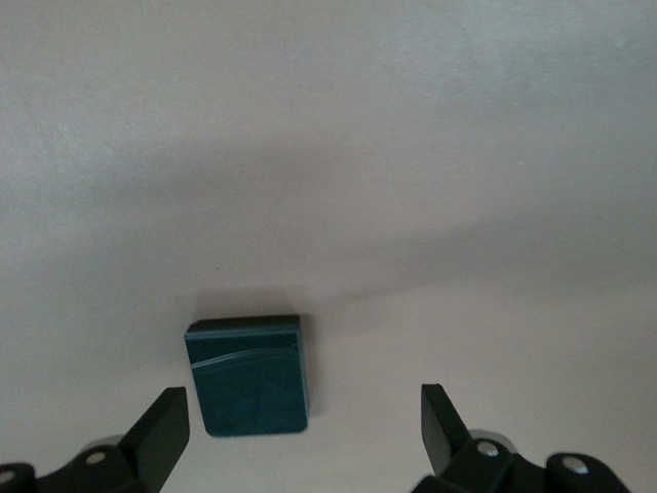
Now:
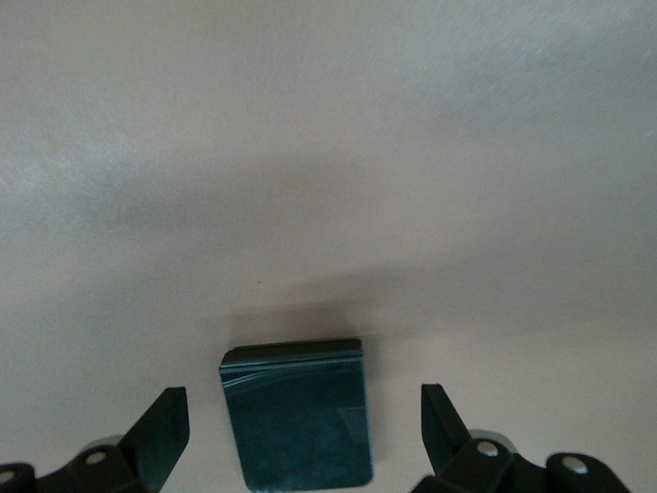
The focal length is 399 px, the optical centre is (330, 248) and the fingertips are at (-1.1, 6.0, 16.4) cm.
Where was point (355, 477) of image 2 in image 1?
[293, 425]
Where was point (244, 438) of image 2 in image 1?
[204, 392]
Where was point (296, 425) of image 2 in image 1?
[246, 383]
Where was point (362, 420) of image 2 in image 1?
[298, 379]
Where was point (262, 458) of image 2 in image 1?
[218, 409]
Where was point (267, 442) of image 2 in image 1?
[222, 396]
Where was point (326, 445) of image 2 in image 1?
[269, 398]
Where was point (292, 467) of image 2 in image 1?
[242, 416]
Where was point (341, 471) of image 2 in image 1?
[281, 420]
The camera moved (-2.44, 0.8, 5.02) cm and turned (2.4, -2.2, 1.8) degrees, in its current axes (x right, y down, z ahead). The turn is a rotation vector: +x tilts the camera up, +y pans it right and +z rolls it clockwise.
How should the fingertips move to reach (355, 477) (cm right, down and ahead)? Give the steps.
In image 1: (293, 425)
Lens distortion: small
With the camera's turn undone = (293, 425) rotated by (-2.4, 2.2, -1.8) degrees = (314, 446)
Shift in x = 314 - 355 = -41 px
Pixels from centre = 314 - 330 = -16 px
Depth = (focal length · move right - pixels from centre · move ahead) / shift = (399 · (-2.44) - (-16) · 5.02) / (-41) = (-973.56 - (-80.32)) / (-41) = -893.24 / (-41) = 21.8 cm
Right of the camera ≈ 1.4 cm
Down from the camera ≈ 12.7 cm
From the fingertips = (right, down, depth) - fingertips = (1.4, 12.7, 21.8) - (-1.1, 6.0, 16.4) = (2.5, 6.7, 5.4) cm
Between the fingers? no
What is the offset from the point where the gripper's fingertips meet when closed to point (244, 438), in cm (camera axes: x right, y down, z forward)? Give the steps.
In image 1: (204, 392)
Lens distortion: small
With the camera's turn undone = (204, 392) rotated by (-2.4, 2.2, -1.8) degrees = (224, 413)
Shift in y = 413 - 438 = -25 px
Pixels from centre = 413 - 248 = 165 px
Depth = (focal length · move down - pixels from centre · move ahead) / shift = (399 · 0.8 - 165 · 5.02) / (-25) = (319.2 - 828.3) / (-25) = -509.1 / (-25) = 20.4 cm
Right of the camera = (x - centre x) · depth / focal length = (244 - 330) · 20.4 / 399 = -4.4 cm
Down from the camera = (y - centre y) · depth / focal length = (438 - 248) · 20.4 / 399 = 9.7 cm
From the fingertips = (right, down, depth) - fingertips = (-4.4, 9.7, 20.4) - (-1.1, 6.0, 16.4) = (-3.3, 3.7, 4.0) cm
Between the fingers? no
